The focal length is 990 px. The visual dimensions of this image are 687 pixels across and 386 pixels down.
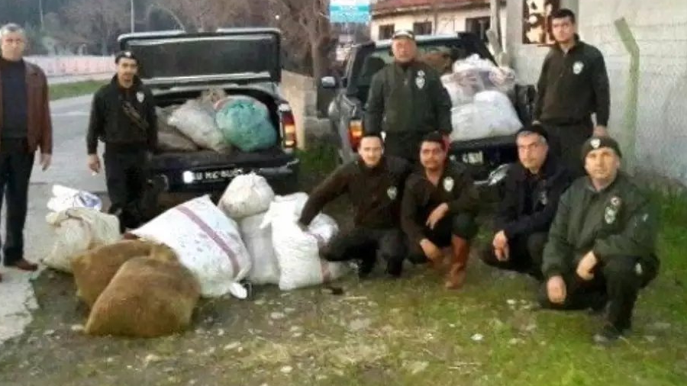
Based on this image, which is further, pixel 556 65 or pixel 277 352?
pixel 556 65

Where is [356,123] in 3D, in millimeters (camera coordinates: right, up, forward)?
(120, 626, 8856)

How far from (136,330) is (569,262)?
2.47 m

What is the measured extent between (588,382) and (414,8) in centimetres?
2275

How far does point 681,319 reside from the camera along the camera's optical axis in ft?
19.1

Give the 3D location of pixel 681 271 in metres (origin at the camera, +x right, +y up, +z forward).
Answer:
(2.36, -0.55, 6.90)

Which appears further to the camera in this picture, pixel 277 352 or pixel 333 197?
pixel 333 197

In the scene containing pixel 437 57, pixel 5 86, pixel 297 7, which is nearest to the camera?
pixel 5 86

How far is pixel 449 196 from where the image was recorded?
21.2 feet

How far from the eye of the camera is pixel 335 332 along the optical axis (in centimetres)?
581

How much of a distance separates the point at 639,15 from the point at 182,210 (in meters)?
6.25

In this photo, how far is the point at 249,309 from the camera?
250 inches

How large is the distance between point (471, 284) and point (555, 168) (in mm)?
1074

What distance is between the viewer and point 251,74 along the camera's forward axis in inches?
386

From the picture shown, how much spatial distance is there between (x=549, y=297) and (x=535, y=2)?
4.26m

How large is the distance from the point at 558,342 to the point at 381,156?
1.90 meters

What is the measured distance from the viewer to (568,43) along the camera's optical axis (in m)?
7.11

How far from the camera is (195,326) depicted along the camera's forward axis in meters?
5.92

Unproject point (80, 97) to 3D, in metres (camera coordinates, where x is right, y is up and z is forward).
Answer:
(-9.04, 3.30, 34.04)

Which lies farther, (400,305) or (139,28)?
(139,28)

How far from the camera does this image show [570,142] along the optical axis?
725cm

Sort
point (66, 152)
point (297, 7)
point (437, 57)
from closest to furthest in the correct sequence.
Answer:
point (437, 57) < point (66, 152) < point (297, 7)

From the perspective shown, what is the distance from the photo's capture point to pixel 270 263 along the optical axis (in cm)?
689
